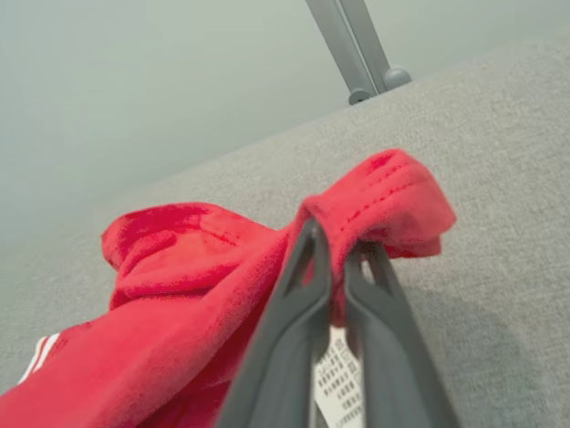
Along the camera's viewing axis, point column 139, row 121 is 0.71 metres out.
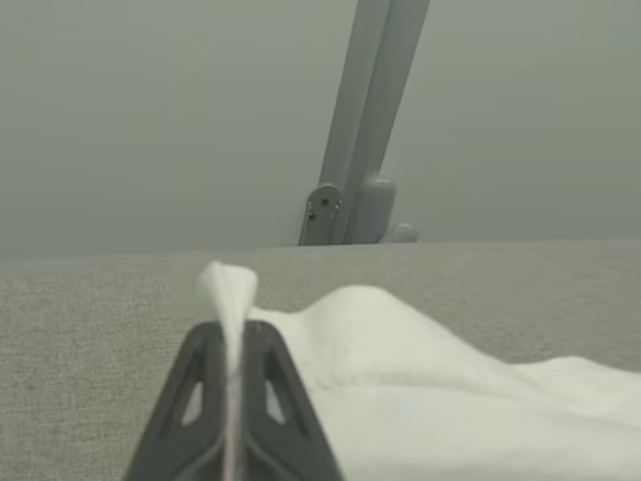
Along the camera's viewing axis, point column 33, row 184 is 0.51 metres out.
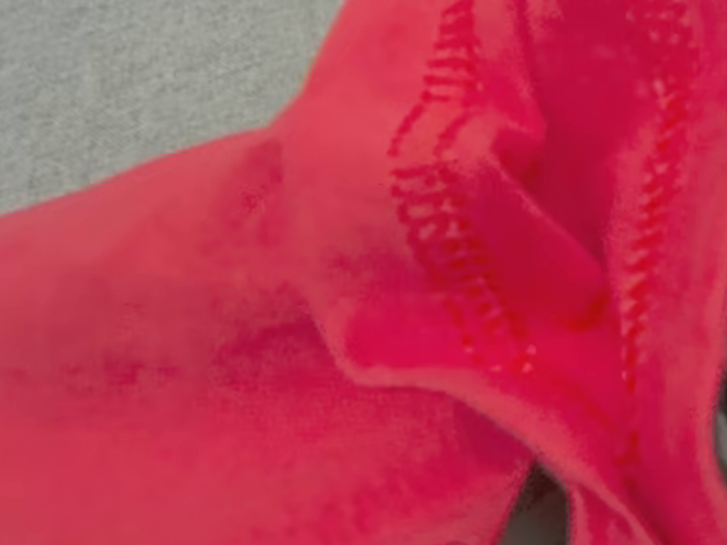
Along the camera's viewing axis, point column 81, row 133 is 0.22 metres out.
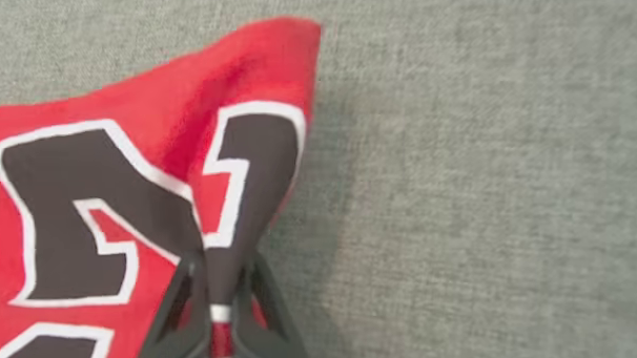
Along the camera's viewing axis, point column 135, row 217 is 0.12 metres out.
